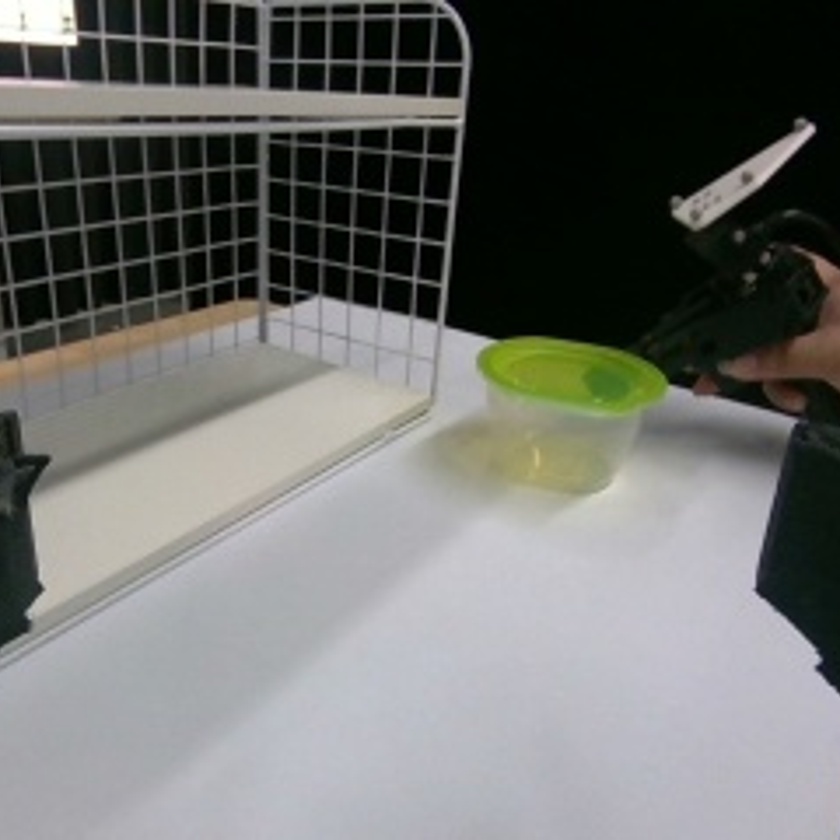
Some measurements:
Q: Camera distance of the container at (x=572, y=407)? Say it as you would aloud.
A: thirty-eight centimetres
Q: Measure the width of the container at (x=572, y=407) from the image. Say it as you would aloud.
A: eight centimetres
